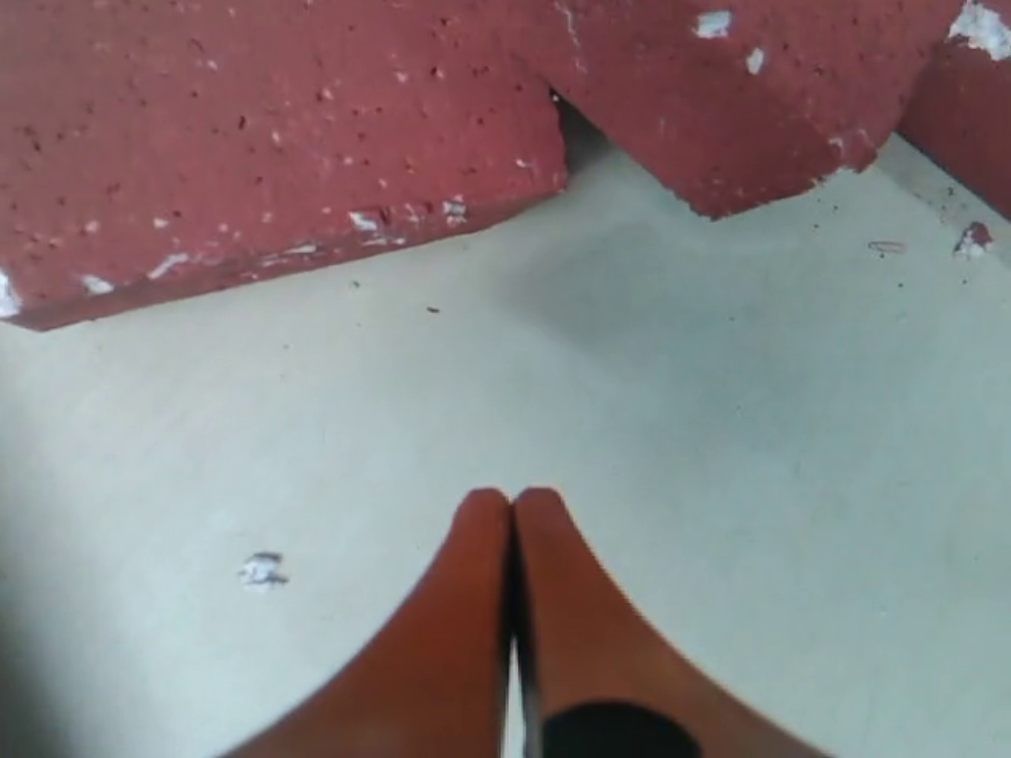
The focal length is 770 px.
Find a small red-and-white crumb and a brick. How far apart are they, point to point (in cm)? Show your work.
Small red-and-white crumb: at (977, 240), depth ≈ 25.0 cm
Brick: at (296, 172), depth ≈ 16.0 cm
Offset across the image ≈ 19.3 cm
Depth offset = 25.0 - 16.0 = 9.0 cm
Distance = √(offset across the image² + depth offset²) = √(19.3² + 9.0²) = 21.3 cm
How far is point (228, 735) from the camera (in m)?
0.180
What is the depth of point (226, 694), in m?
0.181
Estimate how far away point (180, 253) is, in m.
0.151
